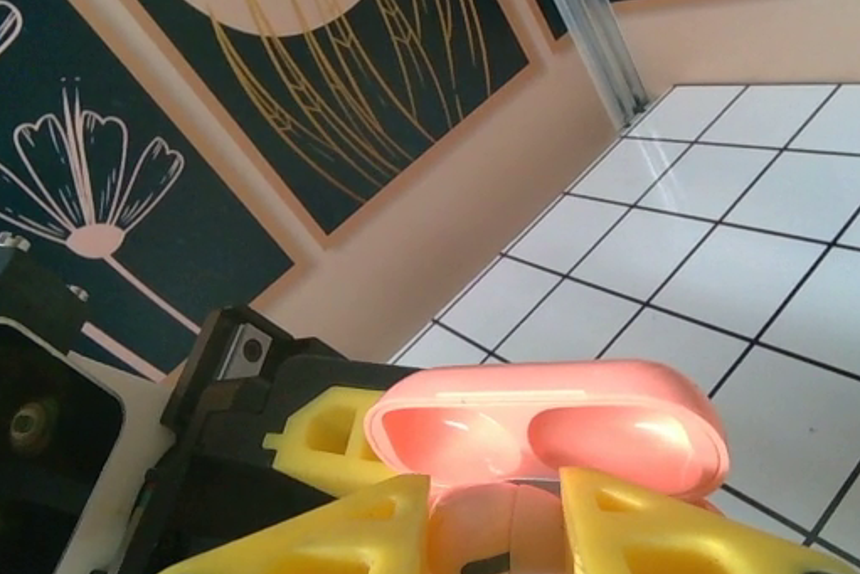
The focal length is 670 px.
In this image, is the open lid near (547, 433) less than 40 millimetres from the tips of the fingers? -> yes
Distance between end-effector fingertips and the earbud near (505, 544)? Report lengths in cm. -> ~0.7 centimetres
